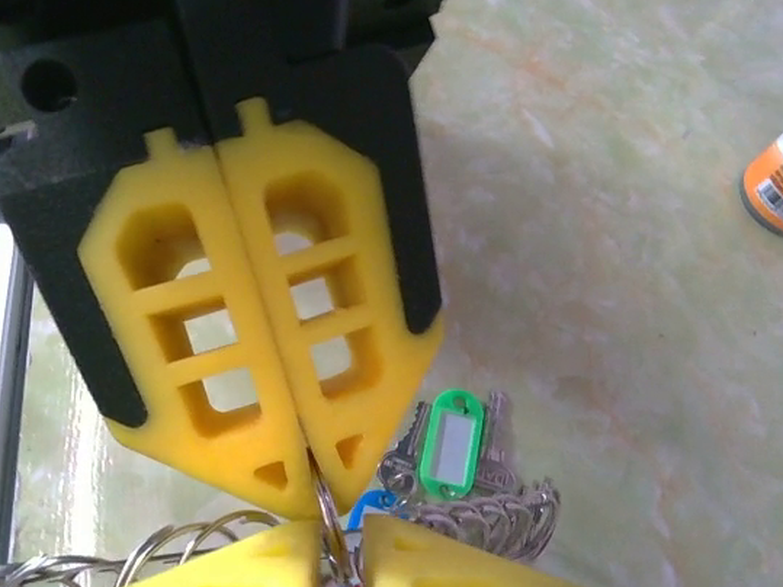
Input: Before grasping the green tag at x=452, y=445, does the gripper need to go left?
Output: no
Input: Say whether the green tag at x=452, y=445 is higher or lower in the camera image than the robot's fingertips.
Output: higher
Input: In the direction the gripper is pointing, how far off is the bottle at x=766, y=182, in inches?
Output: 8.8 inches
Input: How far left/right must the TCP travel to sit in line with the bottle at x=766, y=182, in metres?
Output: right 0.223 metres
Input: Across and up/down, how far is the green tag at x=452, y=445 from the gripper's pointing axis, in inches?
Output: right 1.8 inches and down 2.6 inches
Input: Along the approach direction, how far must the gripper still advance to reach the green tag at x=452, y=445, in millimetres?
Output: 114 millimetres
